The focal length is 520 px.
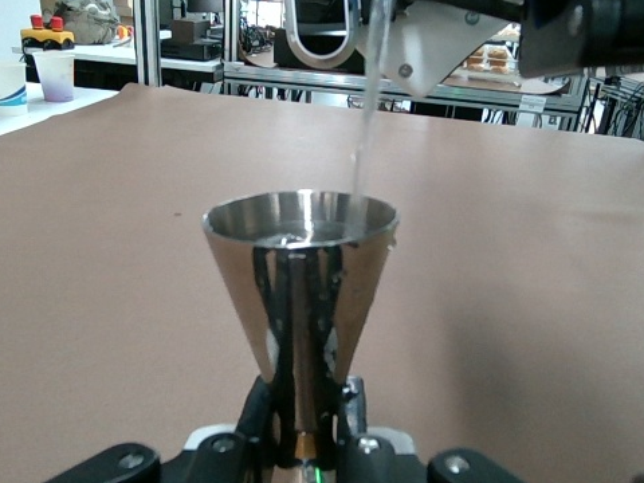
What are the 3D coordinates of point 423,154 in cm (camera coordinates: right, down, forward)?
(16.6, -14.1, 83.9)

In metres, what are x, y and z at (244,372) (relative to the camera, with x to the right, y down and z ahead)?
(-0.048, 0.081, 0.327)

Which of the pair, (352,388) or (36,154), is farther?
(36,154)

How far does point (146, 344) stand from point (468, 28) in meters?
0.270

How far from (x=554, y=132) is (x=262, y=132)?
2.078 feet

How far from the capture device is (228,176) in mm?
668

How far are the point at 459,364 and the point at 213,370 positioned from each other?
16.1 cm

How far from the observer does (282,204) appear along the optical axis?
0.137m

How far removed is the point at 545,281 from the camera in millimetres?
468

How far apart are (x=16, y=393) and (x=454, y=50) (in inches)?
11.62

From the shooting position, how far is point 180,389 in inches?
12.18

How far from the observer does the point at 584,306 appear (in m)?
0.429

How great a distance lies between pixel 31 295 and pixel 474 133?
845mm

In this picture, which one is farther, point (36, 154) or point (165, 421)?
point (36, 154)

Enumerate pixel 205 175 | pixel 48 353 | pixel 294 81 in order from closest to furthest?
pixel 48 353 < pixel 205 175 < pixel 294 81

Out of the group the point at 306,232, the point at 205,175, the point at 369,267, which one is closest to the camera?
the point at 369,267

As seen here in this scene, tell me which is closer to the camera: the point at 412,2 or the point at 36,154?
the point at 412,2

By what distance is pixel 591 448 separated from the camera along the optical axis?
286 millimetres

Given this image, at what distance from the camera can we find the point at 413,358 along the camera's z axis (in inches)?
13.81

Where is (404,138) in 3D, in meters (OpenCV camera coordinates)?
(0.149, -0.185, 0.927)

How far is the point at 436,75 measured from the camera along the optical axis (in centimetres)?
24.0

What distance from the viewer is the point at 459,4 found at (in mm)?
216

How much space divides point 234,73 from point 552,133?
103.6 centimetres
